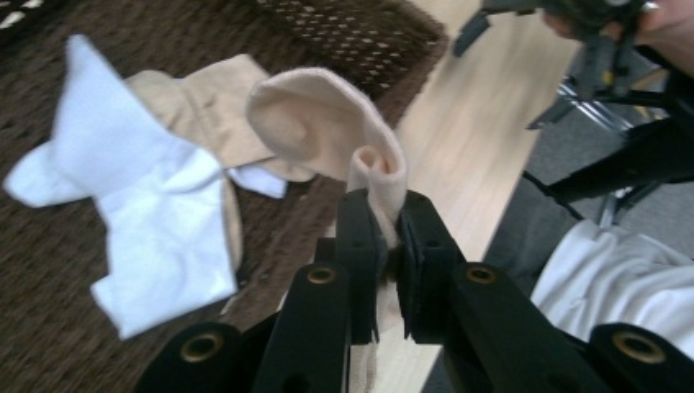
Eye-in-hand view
please estimate depth for the white sock at column 139, row 205
(A) 175 millimeters
(B) 251 millimeters
(B) 251 millimeters
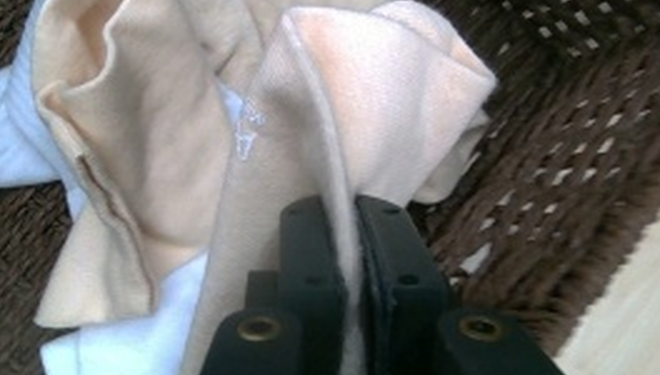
please estimate depth for the point at column 531, row 283
(A) 161 millimeters
(B) 84 millimeters
(A) 161 millimeters
